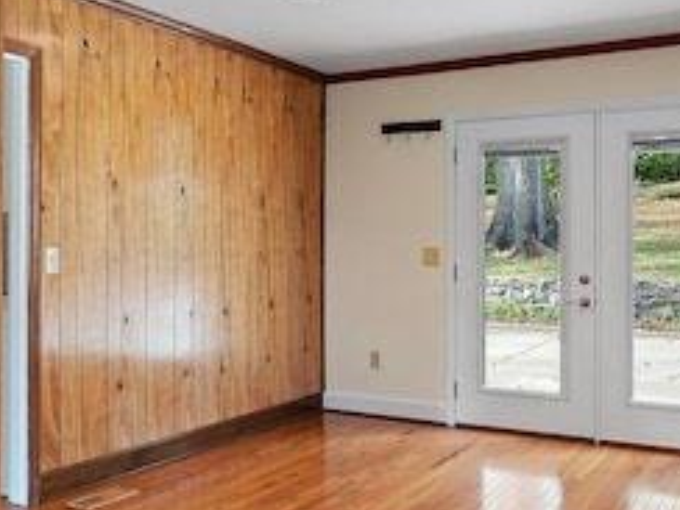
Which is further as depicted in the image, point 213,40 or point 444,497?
point 213,40

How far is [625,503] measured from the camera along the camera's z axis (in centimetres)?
408

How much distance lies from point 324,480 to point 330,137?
2.79 m

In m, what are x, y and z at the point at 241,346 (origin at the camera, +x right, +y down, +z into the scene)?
(-0.63, 0.59, 5.54)

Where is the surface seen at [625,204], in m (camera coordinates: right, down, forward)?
(1.71, -0.29, 5.22)

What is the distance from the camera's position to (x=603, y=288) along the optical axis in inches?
208

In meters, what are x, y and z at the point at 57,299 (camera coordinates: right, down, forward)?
(-1.37, 0.22, 4.24)

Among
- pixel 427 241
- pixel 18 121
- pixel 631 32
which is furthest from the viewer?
pixel 427 241

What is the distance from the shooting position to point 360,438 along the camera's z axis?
17.9ft

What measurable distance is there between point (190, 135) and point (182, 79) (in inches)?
12.5

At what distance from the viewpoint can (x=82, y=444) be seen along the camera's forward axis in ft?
14.2

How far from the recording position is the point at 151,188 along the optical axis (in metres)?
4.85

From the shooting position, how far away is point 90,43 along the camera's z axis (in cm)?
444

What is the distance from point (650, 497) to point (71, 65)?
3.52 m

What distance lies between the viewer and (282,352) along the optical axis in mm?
5941

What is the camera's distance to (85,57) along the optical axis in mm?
4410

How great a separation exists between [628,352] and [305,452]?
203 cm

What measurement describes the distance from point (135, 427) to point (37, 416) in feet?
2.24

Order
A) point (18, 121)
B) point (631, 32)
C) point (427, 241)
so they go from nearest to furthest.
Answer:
point (18, 121), point (631, 32), point (427, 241)

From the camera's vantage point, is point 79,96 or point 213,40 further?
point 213,40

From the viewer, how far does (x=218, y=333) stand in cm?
534

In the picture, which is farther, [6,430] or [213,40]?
[213,40]

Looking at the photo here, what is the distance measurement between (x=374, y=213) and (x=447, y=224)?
57 centimetres
